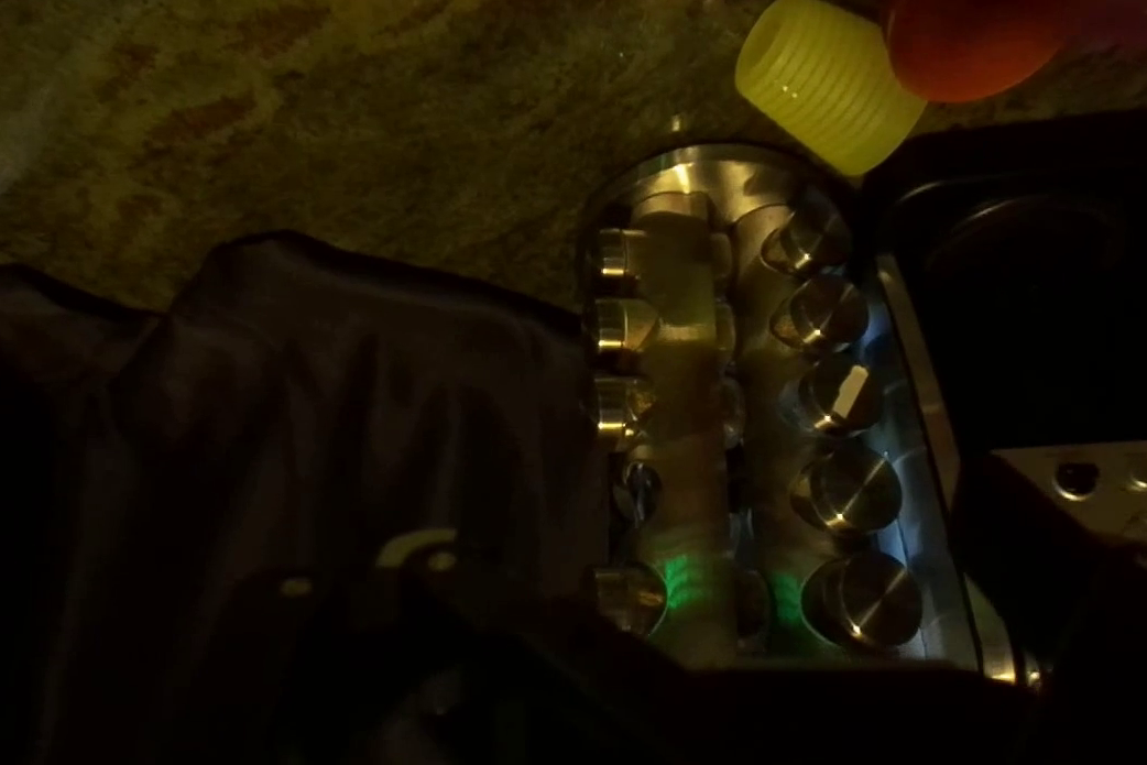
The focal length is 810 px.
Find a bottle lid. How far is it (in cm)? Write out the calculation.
Pixel: (870, 600)
Edges: (809, 622), (917, 586)
Size in pixels = sqrt((917 - 809)^2 + (622 - 586)^2) = 114 px
True size: about 5.2 cm
Depth = focal length * true size / size in pixels = 810 * 5.2 / 114 = 36.9 cm
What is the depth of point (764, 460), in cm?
44.5
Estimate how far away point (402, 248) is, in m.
0.613
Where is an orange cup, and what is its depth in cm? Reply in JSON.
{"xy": [962, 43], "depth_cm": 35.5}
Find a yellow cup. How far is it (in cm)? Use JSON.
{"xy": [827, 84], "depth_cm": 41.9}
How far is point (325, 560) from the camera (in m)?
0.662
